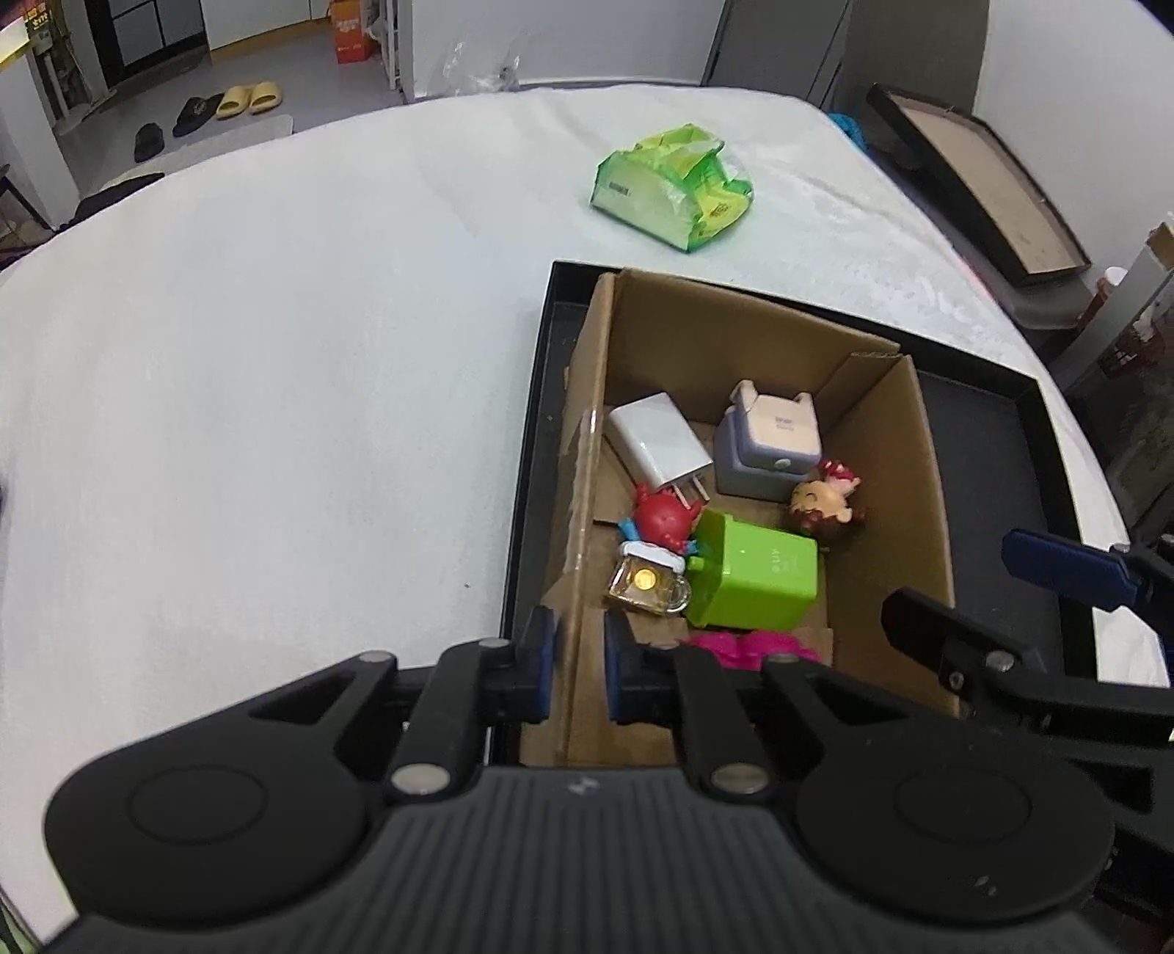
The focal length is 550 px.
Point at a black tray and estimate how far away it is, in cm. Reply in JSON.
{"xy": [1027, 456], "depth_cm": 33.9}
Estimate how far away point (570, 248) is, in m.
0.370
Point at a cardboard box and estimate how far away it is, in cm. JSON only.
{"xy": [734, 323], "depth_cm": 23.2}
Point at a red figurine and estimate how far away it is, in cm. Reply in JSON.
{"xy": [661, 516], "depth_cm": 24.5}
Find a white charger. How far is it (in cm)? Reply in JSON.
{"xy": [657, 441], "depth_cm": 26.0}
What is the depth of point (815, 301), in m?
0.379
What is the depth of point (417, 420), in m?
0.290
